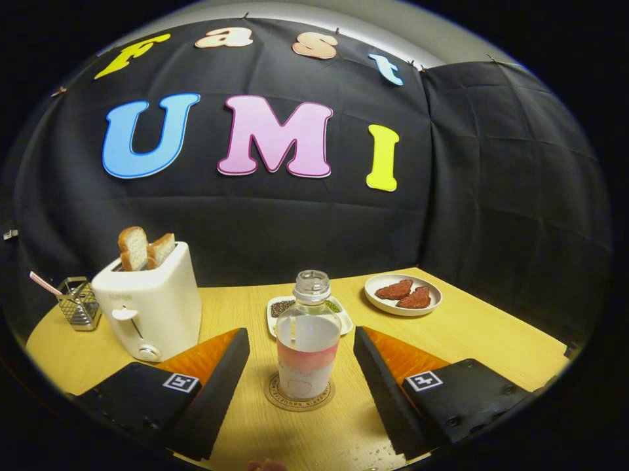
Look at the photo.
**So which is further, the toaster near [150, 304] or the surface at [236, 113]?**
the surface at [236, 113]

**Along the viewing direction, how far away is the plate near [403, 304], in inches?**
about 16.9 inches

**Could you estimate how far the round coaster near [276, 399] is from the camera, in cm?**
about 18.3 centimetres

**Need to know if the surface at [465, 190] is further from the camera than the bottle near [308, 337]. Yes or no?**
yes

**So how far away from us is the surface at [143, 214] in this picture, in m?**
about 0.433 metres

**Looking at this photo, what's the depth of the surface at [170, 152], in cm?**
about 43.5 centimetres

